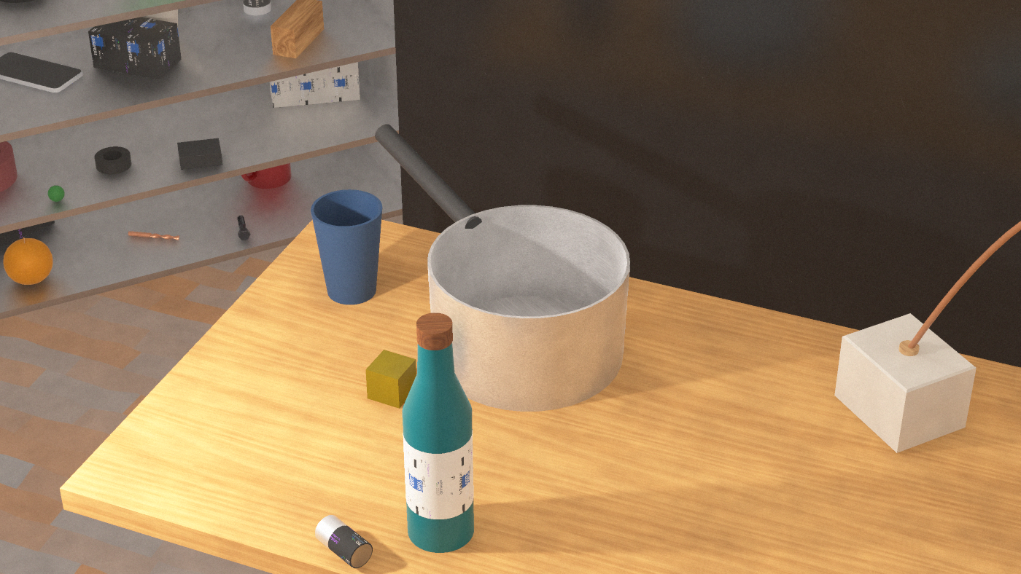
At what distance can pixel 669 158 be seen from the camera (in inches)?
83.25

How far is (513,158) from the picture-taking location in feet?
7.231

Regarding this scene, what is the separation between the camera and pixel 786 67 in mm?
1990

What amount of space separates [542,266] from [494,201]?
37.2 cm

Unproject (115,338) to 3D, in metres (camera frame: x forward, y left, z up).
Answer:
(2.909, 0.639, -0.083)

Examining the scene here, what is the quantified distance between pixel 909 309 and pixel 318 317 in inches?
27.49

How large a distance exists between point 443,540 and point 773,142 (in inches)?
27.55

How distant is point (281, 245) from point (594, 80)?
115.6 cm

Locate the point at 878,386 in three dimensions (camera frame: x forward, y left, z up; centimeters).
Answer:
(170.4, -34.9, -9.4)

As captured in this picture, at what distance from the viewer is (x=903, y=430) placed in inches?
66.65

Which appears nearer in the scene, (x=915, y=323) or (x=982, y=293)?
(x=915, y=323)

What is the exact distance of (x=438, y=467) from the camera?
1.541m

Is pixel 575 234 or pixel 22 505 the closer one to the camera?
pixel 575 234

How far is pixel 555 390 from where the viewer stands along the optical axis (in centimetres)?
175.0

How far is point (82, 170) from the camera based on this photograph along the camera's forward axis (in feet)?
9.851

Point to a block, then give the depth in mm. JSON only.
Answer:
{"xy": [390, 378], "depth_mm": 1749}

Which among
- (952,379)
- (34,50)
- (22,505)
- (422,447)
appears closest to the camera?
(422,447)

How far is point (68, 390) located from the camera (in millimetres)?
2798

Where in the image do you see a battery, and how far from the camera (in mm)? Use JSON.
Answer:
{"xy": [343, 541], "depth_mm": 1575}
